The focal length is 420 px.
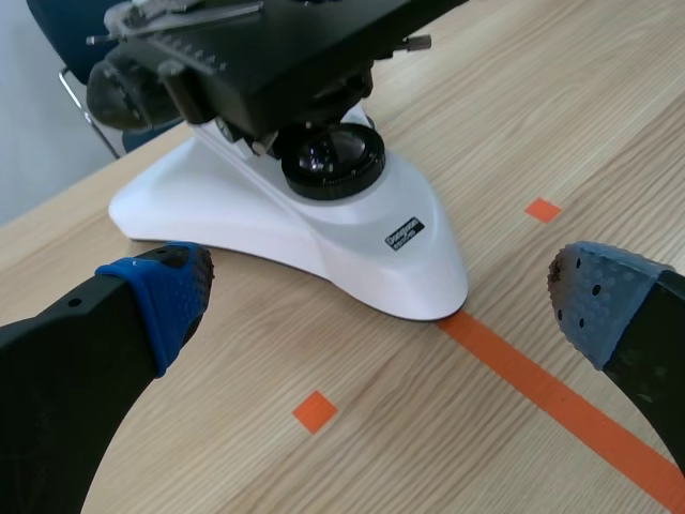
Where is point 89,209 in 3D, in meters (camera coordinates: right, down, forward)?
(-0.258, -0.056, 0.420)

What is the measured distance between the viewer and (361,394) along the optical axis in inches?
9.74

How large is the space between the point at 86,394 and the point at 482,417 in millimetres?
204

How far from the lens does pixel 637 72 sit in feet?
1.28

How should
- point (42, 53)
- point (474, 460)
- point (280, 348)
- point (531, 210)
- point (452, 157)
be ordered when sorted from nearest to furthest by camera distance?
1. point (474, 460)
2. point (280, 348)
3. point (531, 210)
4. point (452, 157)
5. point (42, 53)

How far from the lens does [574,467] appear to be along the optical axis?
20.4cm

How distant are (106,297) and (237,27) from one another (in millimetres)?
134

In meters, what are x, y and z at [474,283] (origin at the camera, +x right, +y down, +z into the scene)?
(0.086, 0.012, 0.281)

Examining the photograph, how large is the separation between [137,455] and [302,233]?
0.544 feet

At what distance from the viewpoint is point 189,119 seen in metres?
0.17

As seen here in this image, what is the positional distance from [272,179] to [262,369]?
123 millimetres

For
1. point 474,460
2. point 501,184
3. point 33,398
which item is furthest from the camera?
point 501,184

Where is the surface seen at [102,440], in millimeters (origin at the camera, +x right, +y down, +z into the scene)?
(-45, 33, 77)

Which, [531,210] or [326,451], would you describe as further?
[531,210]

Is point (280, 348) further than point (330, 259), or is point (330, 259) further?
point (280, 348)

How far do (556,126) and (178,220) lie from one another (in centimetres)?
32.5

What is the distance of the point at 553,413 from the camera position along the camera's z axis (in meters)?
0.22

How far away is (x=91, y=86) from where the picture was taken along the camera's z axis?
26.0 centimetres

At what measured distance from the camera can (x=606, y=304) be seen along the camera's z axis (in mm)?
90

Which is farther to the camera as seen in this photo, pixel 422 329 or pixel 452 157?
pixel 452 157

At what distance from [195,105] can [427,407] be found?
0.19m

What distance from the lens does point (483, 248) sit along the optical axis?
0.30 metres

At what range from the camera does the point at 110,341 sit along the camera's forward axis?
7.8cm
